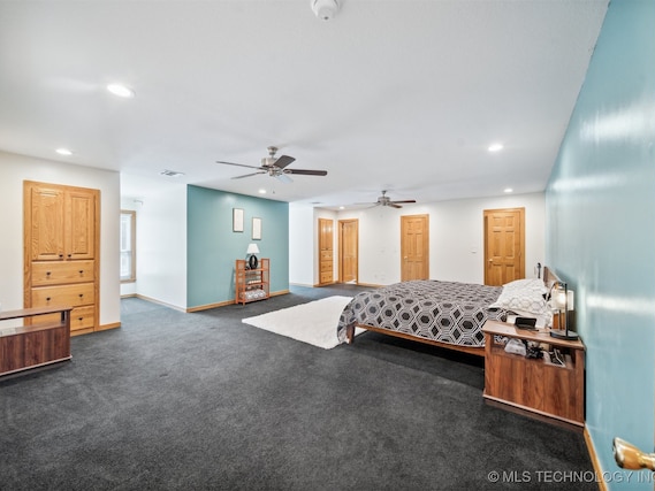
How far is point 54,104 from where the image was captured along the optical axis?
2.42m

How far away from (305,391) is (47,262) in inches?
157

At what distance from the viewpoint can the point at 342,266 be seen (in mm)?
9503

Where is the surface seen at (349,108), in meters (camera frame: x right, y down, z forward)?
(0.19, -1.16, 2.45)

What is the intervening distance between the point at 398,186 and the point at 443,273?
9.58 ft

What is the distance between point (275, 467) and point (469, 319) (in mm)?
2233

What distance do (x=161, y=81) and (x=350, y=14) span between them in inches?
56.3

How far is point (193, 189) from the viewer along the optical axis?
18.4 feet

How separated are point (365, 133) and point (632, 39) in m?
2.06

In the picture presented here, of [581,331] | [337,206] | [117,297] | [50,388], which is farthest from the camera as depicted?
[337,206]

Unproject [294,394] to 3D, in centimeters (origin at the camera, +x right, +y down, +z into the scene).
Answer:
(-29, 131, 254)

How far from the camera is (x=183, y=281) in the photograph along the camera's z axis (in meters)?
5.61

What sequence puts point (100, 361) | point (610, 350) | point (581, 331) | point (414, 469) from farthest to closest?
point (100, 361) > point (581, 331) > point (414, 469) > point (610, 350)

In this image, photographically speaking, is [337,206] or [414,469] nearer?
[414,469]

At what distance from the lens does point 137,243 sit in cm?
705

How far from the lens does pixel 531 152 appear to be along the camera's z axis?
3.56 meters

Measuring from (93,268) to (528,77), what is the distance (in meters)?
5.63

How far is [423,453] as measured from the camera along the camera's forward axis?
1.84 m

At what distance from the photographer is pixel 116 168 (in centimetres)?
436

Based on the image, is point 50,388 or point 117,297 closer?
point 50,388

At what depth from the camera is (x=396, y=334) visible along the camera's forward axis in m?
3.49

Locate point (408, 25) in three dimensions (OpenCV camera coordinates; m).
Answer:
(0.43, -1.17, 1.54)
